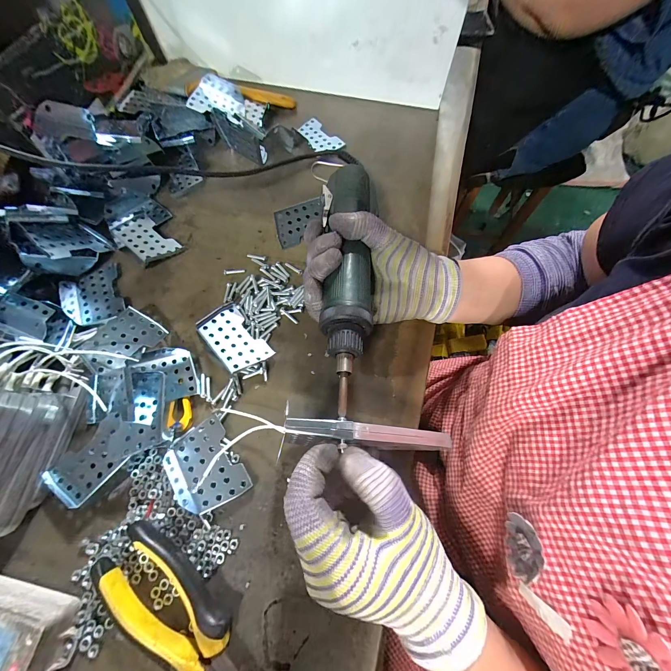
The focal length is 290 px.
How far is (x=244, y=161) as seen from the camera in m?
0.385

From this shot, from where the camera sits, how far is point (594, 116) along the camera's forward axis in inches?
27.33

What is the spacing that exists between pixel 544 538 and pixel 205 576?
234 mm

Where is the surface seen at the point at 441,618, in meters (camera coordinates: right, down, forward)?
(0.062, 0.166, 0.169)

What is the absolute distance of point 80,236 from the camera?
12.32 inches

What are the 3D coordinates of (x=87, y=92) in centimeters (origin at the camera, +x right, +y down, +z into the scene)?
(-28.6, -28.0, 33.3)

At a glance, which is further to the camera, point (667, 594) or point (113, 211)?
point (113, 211)

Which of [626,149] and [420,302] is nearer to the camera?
[420,302]

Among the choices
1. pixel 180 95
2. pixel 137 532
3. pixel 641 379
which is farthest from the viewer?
pixel 180 95

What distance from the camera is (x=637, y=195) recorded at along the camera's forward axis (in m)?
0.239

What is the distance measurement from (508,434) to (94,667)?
342 millimetres

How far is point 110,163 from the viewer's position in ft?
1.091

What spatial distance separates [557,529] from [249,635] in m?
0.218

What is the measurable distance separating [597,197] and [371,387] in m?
1.758

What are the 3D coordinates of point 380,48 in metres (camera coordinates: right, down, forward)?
(0.055, -0.352, 0.354)

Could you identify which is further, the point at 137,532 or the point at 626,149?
the point at 626,149

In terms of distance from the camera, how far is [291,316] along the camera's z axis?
29.9 centimetres

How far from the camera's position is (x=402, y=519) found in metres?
0.165

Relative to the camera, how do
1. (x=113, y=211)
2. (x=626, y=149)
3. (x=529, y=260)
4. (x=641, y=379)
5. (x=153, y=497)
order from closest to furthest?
1. (x=641, y=379)
2. (x=153, y=497)
3. (x=529, y=260)
4. (x=113, y=211)
5. (x=626, y=149)

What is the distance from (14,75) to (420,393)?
49.1 cm

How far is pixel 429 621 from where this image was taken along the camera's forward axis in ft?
0.551

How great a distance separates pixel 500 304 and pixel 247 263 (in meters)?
0.268

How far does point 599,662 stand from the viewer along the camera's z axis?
0.139m
